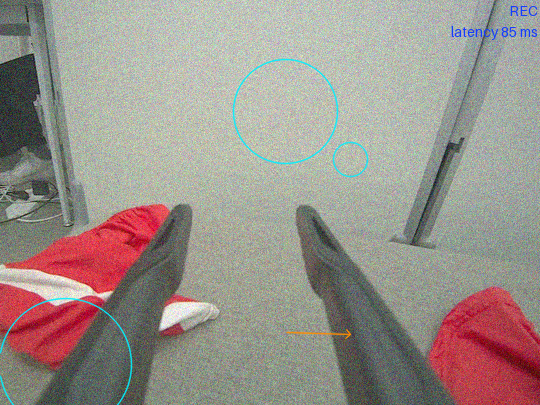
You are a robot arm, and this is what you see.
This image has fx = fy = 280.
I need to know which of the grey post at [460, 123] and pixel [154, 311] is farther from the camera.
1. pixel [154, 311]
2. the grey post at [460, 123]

2.

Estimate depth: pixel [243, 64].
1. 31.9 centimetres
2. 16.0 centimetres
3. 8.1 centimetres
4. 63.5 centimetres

4.

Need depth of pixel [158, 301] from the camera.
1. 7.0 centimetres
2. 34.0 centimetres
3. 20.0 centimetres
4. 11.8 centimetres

1.

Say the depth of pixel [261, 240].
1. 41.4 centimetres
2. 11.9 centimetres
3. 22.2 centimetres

1.

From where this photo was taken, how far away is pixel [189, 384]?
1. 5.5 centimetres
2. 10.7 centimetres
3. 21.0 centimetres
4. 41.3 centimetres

3.

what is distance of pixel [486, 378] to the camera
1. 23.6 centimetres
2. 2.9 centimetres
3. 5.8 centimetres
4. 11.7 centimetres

1.

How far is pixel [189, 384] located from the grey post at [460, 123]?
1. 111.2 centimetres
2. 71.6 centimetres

2.

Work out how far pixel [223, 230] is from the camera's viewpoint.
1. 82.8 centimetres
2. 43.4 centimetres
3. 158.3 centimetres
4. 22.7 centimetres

2.

